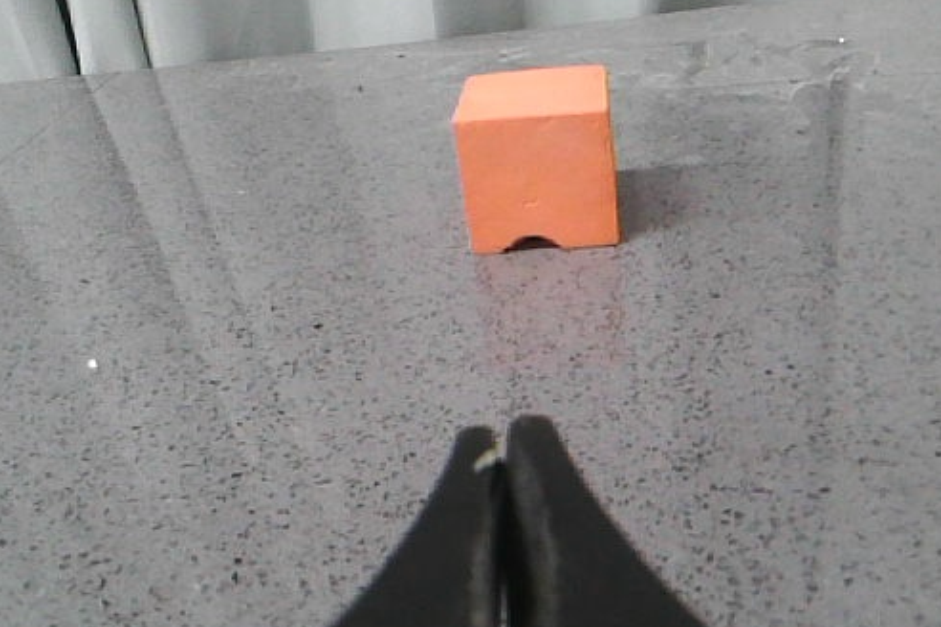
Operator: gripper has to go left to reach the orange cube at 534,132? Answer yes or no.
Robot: No.
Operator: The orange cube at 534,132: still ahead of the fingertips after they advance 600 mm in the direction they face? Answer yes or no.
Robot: No.
